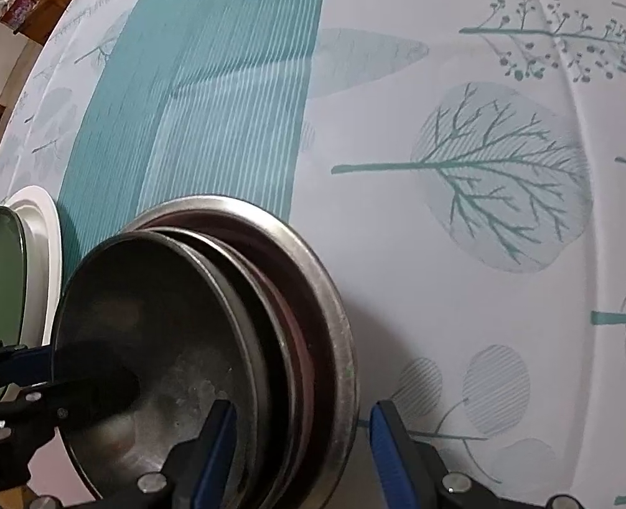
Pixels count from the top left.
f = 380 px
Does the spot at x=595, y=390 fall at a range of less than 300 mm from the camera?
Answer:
Yep.
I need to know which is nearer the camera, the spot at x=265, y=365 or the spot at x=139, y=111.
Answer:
The spot at x=265, y=365 is nearer the lens.
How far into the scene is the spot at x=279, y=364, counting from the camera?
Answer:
Maybe 102 mm.
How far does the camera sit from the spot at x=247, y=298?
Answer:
The spot at x=247, y=298 sits about 107 mm away.
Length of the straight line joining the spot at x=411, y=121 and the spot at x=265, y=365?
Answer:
Estimated: 139 mm.
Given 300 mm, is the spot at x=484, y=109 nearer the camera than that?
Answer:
Yep.
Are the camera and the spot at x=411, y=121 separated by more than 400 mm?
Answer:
Nope.
